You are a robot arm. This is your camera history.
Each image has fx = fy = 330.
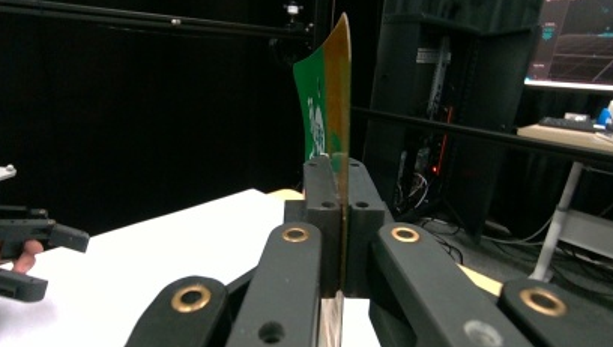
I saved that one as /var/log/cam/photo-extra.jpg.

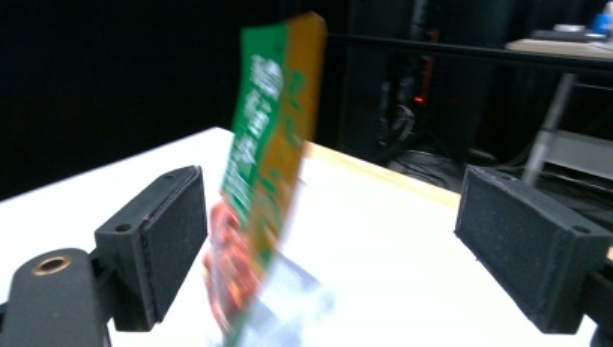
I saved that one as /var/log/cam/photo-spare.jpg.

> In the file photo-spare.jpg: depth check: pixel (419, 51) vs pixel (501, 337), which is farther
Pixel (419, 51), it's more distant.
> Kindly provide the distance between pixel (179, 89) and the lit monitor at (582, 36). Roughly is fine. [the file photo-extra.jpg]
Approximately 5 ft.
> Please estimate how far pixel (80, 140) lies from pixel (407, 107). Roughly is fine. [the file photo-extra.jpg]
Estimated: 5 ft.
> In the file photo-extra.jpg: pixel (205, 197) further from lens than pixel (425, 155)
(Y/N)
N
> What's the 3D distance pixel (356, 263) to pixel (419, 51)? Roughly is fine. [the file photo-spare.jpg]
Straight line: 3 ft.
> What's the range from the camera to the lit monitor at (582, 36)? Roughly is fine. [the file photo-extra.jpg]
That's 4 ft.
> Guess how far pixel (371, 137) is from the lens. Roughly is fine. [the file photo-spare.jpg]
Roughly 6 ft.
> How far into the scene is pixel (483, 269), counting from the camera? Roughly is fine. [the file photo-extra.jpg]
About 5 ft.
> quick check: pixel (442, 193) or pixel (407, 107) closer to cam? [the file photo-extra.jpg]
Pixel (407, 107) is closer.
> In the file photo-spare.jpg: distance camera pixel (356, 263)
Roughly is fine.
It's roughly 1 ft from the lens.
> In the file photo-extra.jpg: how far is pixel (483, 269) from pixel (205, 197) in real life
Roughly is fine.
About 5 ft, straight-line.
